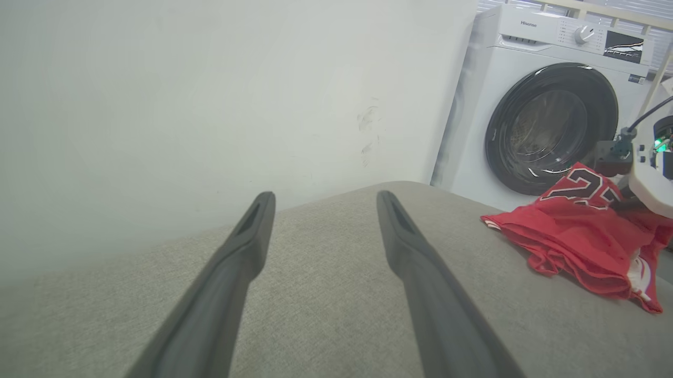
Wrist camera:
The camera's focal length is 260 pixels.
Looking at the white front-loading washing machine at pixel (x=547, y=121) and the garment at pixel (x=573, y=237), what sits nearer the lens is the garment.
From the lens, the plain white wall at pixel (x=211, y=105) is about 44 cm away.
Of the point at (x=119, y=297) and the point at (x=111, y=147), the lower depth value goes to the point at (x=119, y=297).
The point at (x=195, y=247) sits 28 cm from the camera.
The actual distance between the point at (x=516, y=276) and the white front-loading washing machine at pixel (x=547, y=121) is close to 104 cm.
